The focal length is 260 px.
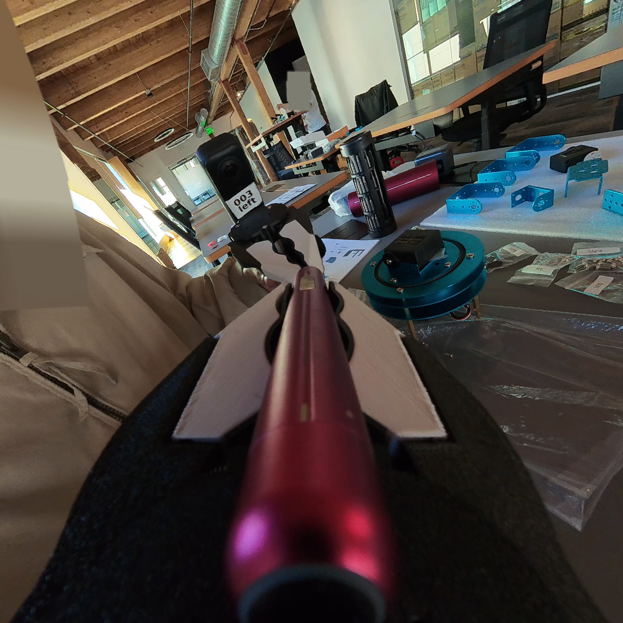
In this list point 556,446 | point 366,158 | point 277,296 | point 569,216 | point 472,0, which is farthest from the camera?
point 472,0

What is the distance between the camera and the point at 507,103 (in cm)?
210.5

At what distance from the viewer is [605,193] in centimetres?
30.1

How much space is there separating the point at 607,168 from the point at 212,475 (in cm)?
52.6

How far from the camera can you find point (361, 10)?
14.132 feet

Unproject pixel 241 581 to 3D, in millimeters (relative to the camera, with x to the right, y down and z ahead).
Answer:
(-11, 41, 40)

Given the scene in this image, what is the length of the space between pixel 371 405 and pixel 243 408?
3.4cm

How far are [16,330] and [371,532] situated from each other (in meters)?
0.296

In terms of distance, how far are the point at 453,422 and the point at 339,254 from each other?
0.508m

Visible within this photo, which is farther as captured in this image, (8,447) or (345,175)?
(345,175)

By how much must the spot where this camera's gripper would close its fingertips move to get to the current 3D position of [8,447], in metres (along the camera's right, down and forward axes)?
(-0.206, 0.108, 0.026)

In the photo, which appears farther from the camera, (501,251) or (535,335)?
(501,251)

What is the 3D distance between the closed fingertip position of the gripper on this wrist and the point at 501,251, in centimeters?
31.3

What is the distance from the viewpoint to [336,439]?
0.048m

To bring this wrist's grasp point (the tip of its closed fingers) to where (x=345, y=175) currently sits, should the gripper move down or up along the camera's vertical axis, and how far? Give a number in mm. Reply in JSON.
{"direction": "up", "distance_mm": 619}

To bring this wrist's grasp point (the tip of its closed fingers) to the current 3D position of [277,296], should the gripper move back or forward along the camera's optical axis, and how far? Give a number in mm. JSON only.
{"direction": "back", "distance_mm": 35}

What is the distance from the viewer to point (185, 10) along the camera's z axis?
13.249 feet

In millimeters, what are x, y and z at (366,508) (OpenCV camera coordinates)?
(9, 31, 42)

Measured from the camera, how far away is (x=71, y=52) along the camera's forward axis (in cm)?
375.3

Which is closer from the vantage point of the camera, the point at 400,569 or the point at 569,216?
the point at 400,569

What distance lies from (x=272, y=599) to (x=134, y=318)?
0.326 m

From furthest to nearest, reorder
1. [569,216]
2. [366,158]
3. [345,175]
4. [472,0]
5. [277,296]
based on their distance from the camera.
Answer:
[472,0], [345,175], [366,158], [569,216], [277,296]

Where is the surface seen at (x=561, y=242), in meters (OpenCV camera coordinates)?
(0.294, -0.081, 0.308)

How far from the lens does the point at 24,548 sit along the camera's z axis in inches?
6.37

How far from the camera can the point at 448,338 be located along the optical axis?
27.3cm

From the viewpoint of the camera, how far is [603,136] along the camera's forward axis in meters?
0.446

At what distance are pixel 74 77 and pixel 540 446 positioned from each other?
284.27 inches
